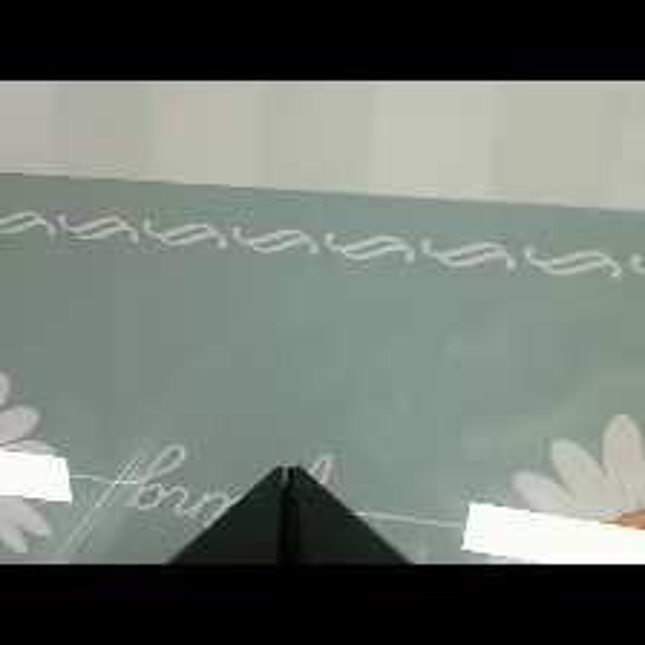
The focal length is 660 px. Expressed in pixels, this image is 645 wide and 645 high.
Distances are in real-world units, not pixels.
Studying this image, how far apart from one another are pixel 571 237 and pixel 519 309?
32 millimetres

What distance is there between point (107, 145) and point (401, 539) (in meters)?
0.212

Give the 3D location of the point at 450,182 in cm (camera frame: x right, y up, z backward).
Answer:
(6.2, 6.4, -24.2)

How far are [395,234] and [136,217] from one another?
4.11 inches

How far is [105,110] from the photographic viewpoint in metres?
0.253

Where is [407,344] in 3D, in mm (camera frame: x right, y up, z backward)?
(52, 6, -268)

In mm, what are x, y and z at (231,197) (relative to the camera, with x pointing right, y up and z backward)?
(-19, 63, -259)

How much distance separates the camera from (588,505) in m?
0.280

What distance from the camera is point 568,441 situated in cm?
27.1

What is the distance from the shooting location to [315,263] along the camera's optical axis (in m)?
0.263

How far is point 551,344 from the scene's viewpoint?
25.7cm

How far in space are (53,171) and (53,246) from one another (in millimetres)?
31

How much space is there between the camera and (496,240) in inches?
9.70

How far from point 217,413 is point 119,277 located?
0.240 ft

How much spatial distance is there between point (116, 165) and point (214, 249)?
50 millimetres

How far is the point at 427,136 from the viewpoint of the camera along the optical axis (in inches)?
9.30

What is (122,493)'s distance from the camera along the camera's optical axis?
12.63 inches

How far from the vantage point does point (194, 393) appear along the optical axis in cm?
29.5
